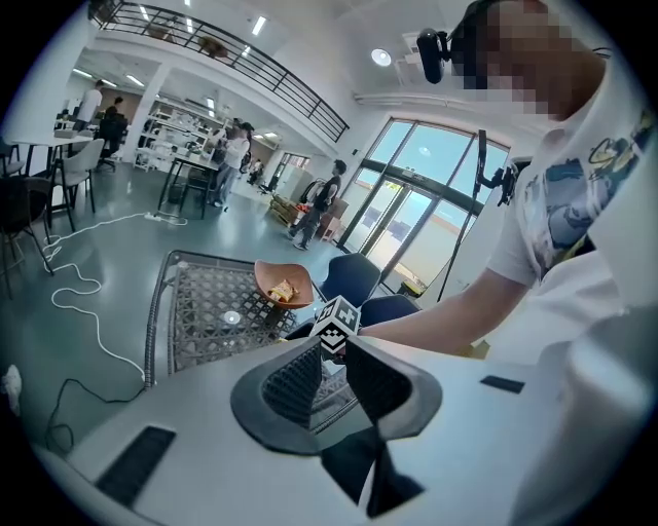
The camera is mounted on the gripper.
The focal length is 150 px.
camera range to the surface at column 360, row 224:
4.05 metres.
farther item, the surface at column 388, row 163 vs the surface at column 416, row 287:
The surface at column 388, row 163.
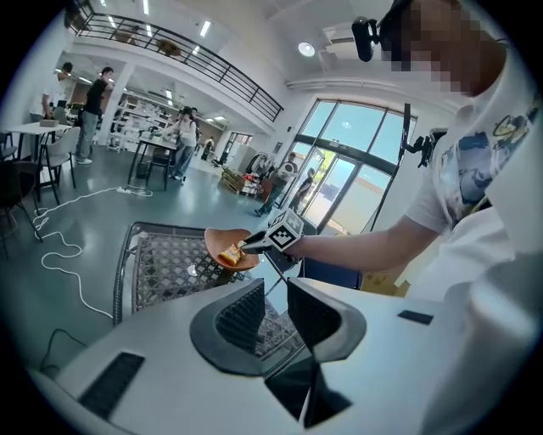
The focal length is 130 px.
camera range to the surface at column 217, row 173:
4.38 metres.
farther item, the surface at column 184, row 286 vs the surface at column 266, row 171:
The surface at column 266, row 171.
